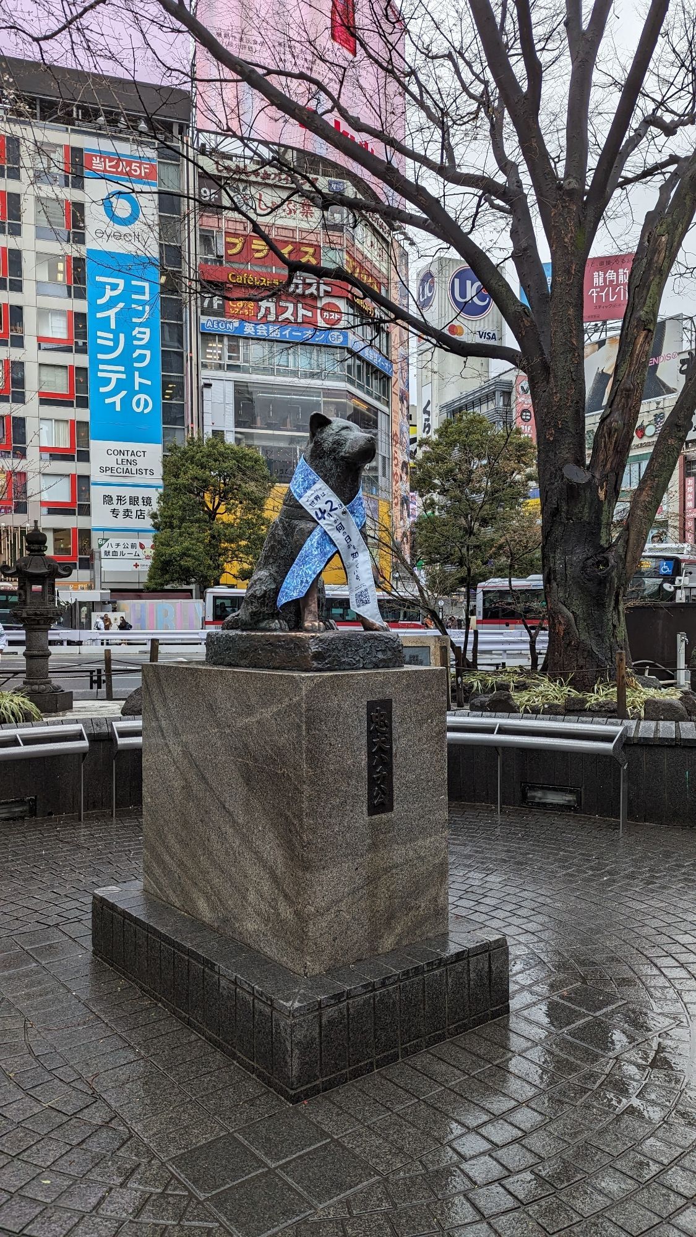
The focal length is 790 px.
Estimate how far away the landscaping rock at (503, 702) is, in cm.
824.2
